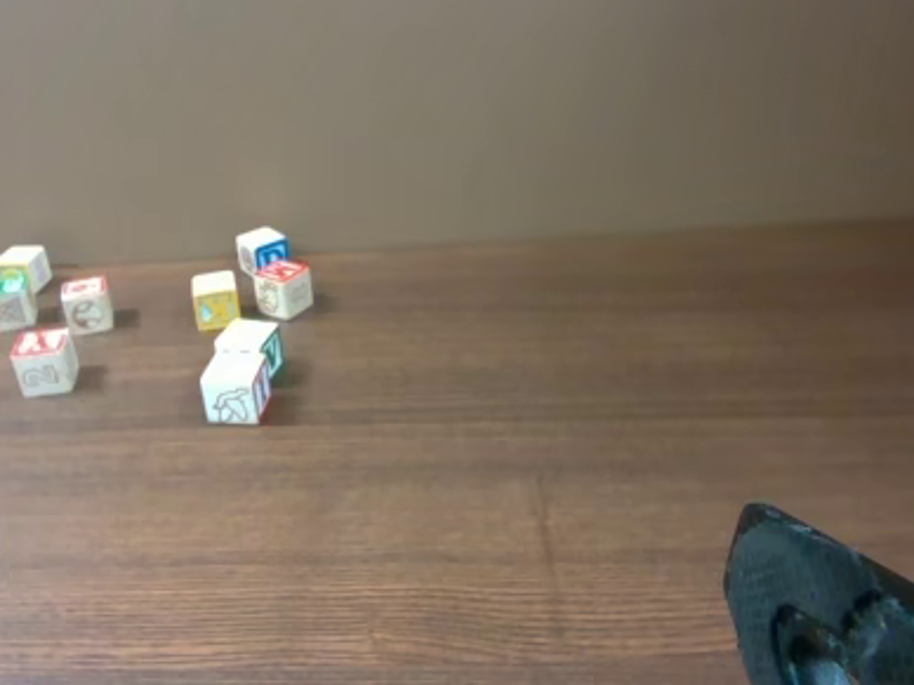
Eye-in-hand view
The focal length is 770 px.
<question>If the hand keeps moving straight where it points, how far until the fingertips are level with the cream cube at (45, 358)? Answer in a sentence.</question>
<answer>The remaining forward travel before the fingers are even with the cream cube at (45, 358) is 32.3 cm.</answer>
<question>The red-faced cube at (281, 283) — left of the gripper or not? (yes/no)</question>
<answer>yes</answer>
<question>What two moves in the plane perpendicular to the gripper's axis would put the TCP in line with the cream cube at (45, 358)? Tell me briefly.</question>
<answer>Go 19.3 cm left and 17.6 cm down.</answer>
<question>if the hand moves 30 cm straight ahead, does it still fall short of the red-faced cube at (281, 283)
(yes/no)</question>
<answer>yes</answer>
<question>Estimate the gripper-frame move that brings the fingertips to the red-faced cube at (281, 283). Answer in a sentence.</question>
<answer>The gripper should go 5.7 cm left, 16.3 cm down and 40.1 cm forward.</answer>
